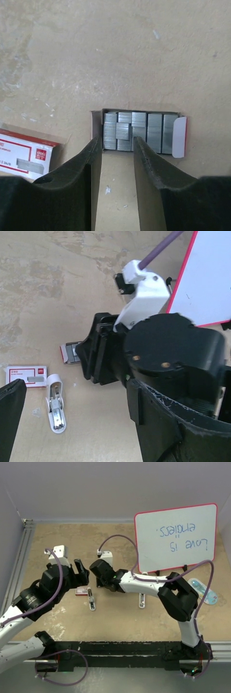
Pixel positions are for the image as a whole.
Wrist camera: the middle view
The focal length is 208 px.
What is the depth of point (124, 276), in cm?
21.7
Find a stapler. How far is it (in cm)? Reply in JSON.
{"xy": [55, 407], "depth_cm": 35.7}
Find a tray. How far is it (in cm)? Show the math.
Pixel: (69, 352)
Edge pixels: (70, 342), (72, 363)
Size in pixels = √((72 - 70)² + (363 - 342)²) = 21 px
Actual size ≈ 4.1 cm
Depth = focal length × actual size / size in pixels = 208 × 4.1 / 21 = 40.6 cm
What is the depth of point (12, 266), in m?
0.416
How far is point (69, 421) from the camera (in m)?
0.378
